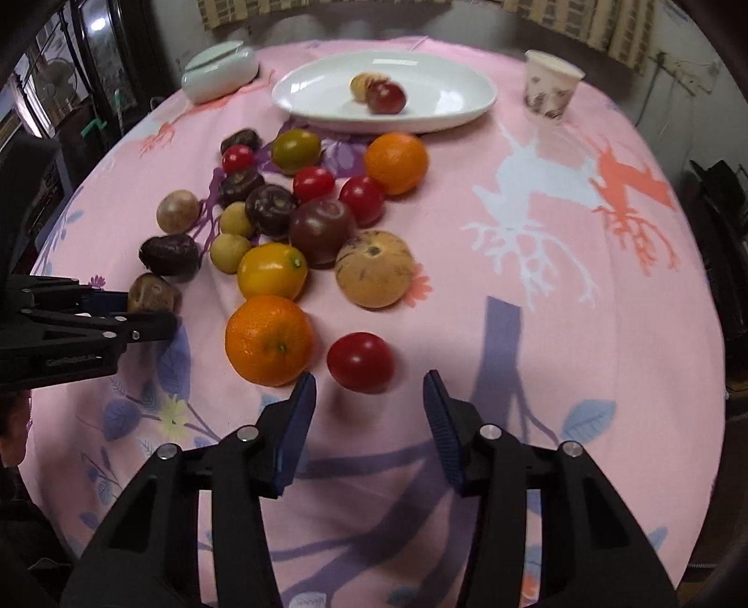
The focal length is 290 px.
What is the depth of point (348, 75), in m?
0.302
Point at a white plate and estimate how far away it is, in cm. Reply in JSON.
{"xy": [448, 93], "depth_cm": 27.1}
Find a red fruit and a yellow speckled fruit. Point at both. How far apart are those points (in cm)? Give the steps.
Red fruit: pixel (362, 195), depth ≈ 17.1 cm
Yellow speckled fruit: pixel (375, 262), depth ≈ 14.0 cm
Offset in the image plane ≈ 4.9 cm
Depth offset = 17.1 - 14.0 = 3.1 cm
Total distance = √(offset in the image plane² + depth offset²) = √(4.9² + 3.1²) = 5.8 cm
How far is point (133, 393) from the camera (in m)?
0.146
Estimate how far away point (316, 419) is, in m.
0.139
